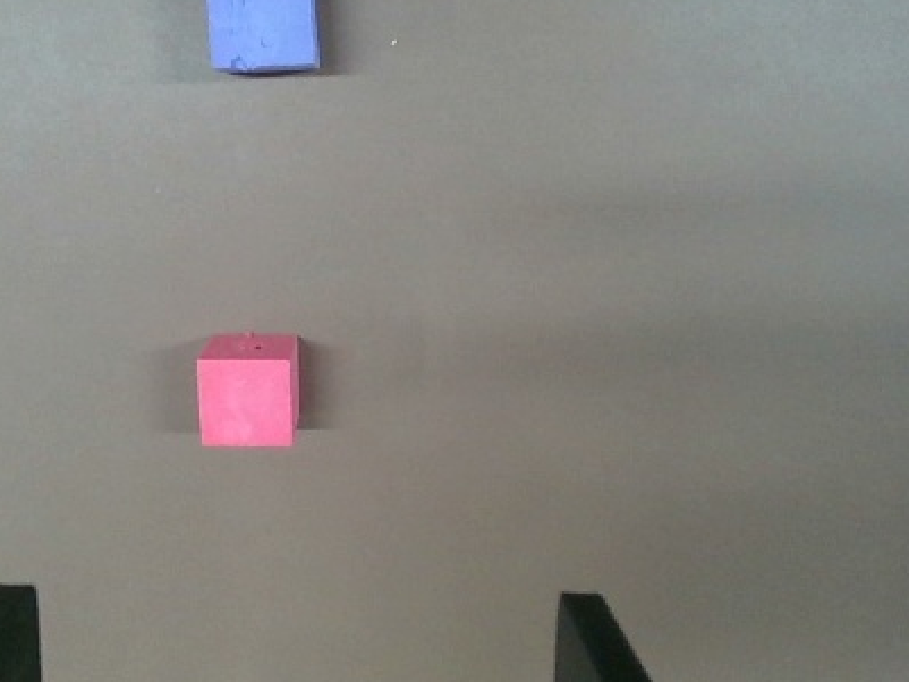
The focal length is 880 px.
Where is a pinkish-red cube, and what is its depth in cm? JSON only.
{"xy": [250, 390], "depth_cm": 56.2}
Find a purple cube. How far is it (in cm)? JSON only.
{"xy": [259, 16], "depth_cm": 51.0}
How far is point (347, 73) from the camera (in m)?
0.57
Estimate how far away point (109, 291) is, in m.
0.61
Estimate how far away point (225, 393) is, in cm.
56.3
